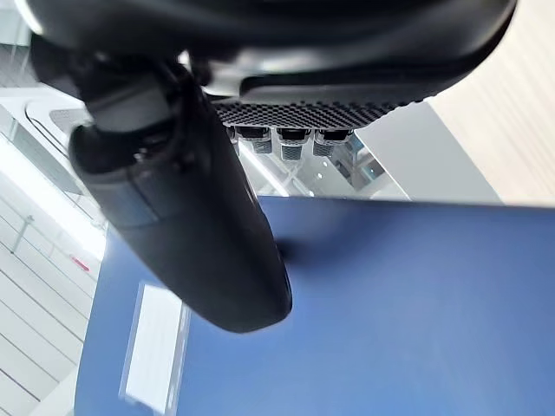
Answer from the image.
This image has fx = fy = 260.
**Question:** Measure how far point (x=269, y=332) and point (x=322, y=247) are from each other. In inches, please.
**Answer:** I'd say 1.8 inches.

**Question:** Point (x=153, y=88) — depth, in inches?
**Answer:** Its depth is about 1.7 inches.

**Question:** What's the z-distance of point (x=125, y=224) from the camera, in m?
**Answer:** It's roughly 0.051 meters from the lens.

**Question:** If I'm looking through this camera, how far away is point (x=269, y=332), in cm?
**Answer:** Roughly 11.4 centimeters from the viewpoint.

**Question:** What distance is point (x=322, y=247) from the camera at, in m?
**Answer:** Depth: 0.106 meters.

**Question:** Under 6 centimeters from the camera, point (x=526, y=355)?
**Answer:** No

